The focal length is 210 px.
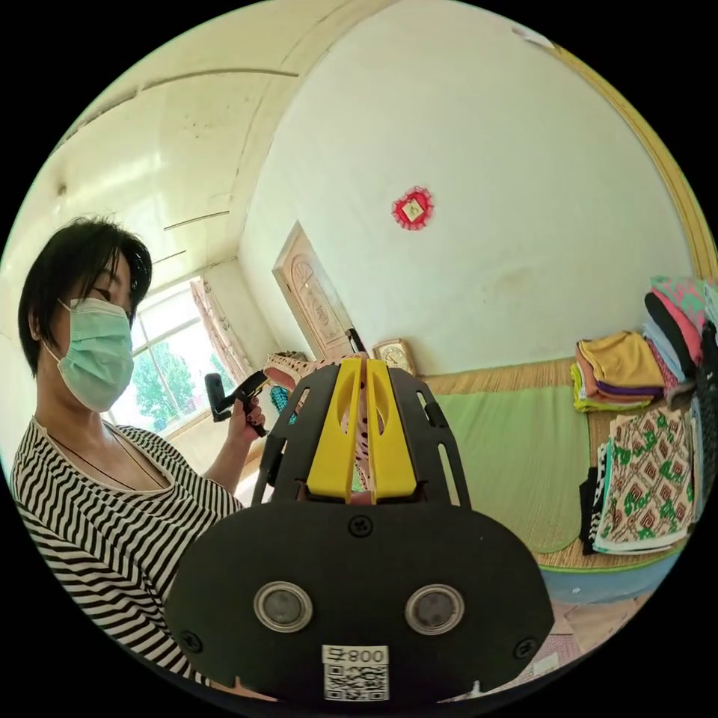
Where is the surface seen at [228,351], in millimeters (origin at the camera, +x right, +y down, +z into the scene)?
(-1968, -183, 2821)

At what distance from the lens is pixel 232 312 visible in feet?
9.347

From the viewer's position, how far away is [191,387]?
8.577 ft

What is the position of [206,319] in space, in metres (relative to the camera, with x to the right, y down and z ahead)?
(-2.282, -0.665, 2.634)

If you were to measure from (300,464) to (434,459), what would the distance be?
0.046 meters

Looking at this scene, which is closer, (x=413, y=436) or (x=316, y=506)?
(x=316, y=506)

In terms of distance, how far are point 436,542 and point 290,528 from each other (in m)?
0.037

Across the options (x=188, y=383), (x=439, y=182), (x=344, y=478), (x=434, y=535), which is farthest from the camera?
(x=188, y=383)

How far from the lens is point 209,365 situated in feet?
9.066

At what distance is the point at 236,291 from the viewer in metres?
2.892

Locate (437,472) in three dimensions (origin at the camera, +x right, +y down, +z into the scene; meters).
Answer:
(0.026, 0.036, 0.062)

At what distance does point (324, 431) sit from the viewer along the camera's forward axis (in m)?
0.076

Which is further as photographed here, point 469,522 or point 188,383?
point 188,383

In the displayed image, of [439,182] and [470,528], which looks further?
[439,182]

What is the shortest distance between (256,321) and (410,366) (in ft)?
8.738

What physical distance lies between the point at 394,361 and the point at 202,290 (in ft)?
10.125

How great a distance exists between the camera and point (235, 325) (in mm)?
2881

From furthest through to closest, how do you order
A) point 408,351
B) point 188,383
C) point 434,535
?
point 188,383, point 408,351, point 434,535

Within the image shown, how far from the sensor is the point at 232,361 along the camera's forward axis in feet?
9.361

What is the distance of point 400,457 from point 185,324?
3686 millimetres

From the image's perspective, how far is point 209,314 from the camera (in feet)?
8.724

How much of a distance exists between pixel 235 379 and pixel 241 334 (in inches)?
27.20

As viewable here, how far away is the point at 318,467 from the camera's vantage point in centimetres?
6.4
